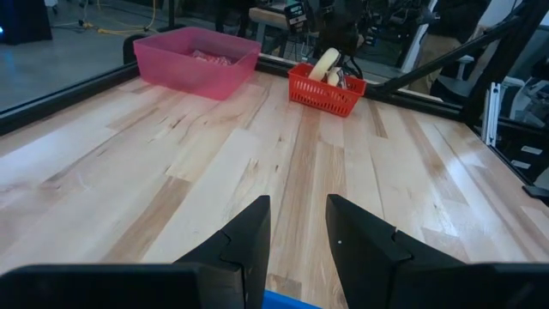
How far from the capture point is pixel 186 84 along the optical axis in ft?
1.703

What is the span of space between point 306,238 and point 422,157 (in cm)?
31.6

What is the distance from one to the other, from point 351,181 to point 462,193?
0.181m

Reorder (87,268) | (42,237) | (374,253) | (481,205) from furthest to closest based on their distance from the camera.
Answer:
(481,205)
(42,237)
(374,253)
(87,268)

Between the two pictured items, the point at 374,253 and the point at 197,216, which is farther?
the point at 197,216

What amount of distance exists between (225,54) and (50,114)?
0.440 meters

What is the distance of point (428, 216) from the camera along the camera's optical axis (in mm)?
351

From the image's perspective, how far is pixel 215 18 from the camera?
16.361ft

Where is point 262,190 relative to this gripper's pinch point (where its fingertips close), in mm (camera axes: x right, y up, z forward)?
(-27, -20, 225)

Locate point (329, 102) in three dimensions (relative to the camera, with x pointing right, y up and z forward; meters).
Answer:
(0.107, 0.110, 0.557)

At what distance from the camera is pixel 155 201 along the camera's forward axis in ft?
0.940

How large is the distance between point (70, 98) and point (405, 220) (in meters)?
0.494

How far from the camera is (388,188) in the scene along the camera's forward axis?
0.387 m

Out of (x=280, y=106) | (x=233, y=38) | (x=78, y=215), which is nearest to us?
(x=78, y=215)

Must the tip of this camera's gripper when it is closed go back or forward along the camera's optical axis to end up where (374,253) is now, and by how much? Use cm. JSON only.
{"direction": "back", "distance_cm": 4.2}

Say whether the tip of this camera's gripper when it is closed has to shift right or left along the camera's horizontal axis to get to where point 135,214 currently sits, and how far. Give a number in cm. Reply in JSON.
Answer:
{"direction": "left", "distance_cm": 14.6}

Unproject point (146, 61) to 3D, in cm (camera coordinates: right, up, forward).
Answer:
(-23.9, 17.7, 50.7)

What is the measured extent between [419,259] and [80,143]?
15.45 inches

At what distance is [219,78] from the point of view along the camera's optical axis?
503 mm

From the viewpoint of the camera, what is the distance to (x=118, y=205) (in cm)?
27.3

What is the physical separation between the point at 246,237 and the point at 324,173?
32.8cm

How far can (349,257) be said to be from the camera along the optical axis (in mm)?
83

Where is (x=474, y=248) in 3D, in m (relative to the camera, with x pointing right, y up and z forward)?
(0.230, -0.106, 0.319)

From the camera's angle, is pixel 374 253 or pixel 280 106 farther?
pixel 280 106

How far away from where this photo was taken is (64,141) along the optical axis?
0.337 meters

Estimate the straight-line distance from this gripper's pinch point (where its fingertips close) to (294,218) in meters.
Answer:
0.202

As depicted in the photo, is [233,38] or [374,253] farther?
[233,38]
